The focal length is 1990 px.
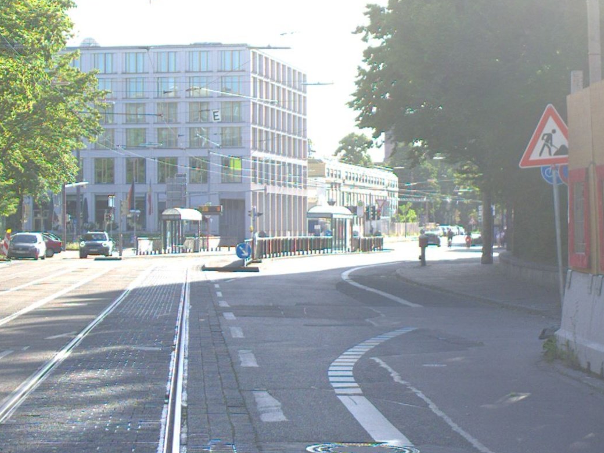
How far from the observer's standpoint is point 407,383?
18.6m

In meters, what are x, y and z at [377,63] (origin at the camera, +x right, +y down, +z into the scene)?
(2.61, -5.61, 69.30)

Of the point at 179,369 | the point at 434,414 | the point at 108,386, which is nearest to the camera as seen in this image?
the point at 434,414

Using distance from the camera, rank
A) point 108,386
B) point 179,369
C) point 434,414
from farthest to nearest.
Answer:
point 179,369 > point 108,386 > point 434,414

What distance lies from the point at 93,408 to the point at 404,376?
14.5ft

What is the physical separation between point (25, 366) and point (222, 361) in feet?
7.08

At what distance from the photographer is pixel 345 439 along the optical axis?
13.9 m

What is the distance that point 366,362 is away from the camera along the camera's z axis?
69.3 ft

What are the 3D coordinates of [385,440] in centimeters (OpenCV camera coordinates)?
(59, 148, 1386)

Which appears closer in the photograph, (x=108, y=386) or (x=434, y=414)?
(x=434, y=414)

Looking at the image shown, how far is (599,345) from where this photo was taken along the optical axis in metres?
21.3

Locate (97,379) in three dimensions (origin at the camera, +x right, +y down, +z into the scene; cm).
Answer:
(-196, 145, 1895)

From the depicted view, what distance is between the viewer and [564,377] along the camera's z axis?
64.1 feet

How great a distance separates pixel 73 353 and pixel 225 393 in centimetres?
574

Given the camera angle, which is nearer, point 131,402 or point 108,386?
point 131,402

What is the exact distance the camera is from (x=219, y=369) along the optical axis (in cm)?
2002

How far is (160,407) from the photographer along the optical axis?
16091 millimetres

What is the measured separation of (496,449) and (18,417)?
4046 millimetres

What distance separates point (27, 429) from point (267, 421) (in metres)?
1.85

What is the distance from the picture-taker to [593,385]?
1895 centimetres

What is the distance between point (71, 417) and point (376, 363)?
603cm

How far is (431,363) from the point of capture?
21.0m
